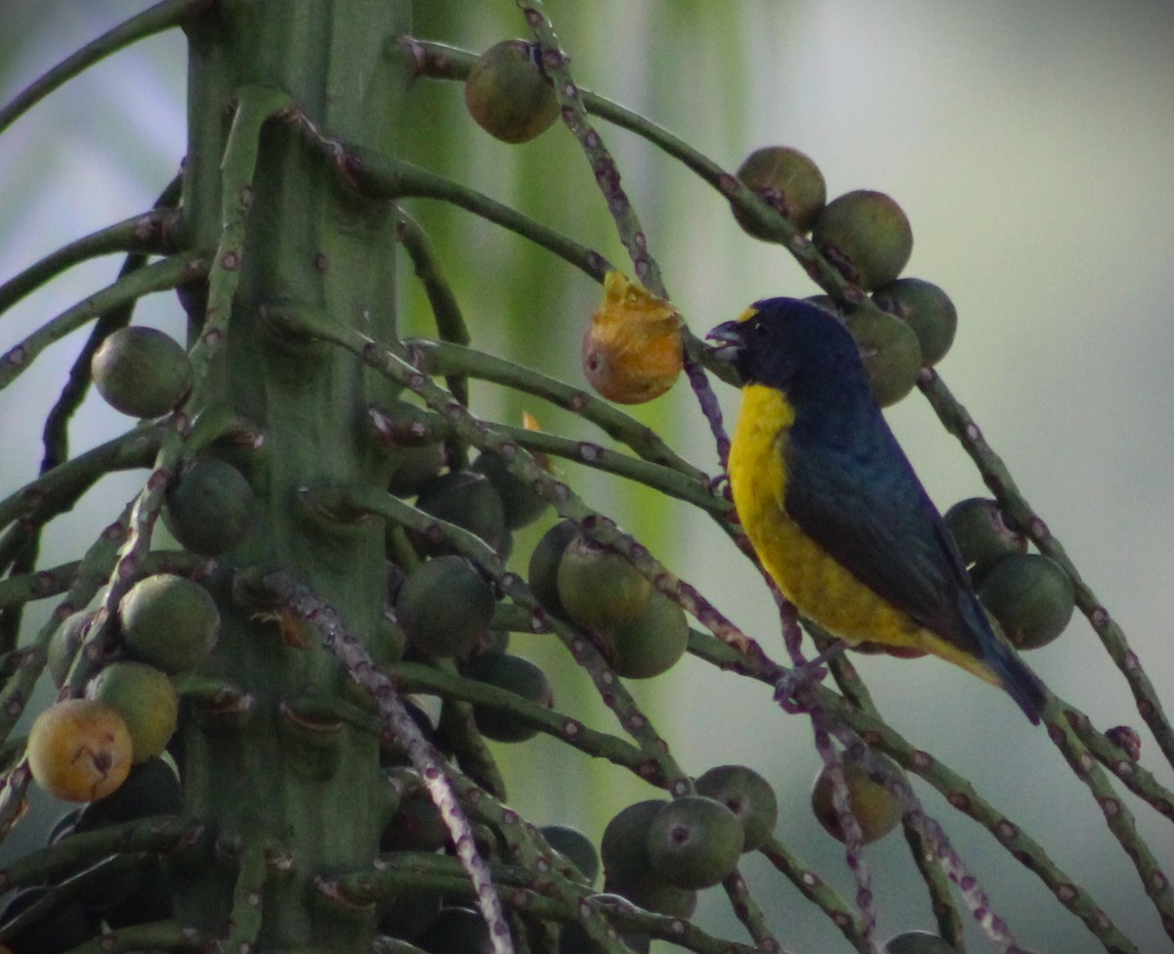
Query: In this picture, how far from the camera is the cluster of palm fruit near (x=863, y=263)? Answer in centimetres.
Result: 50.4 cm
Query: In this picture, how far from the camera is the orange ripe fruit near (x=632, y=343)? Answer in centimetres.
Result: 48.1 cm
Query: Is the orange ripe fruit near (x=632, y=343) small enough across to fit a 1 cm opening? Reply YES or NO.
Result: NO
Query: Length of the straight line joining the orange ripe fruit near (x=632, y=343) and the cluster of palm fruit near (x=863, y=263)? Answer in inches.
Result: 2.0 in
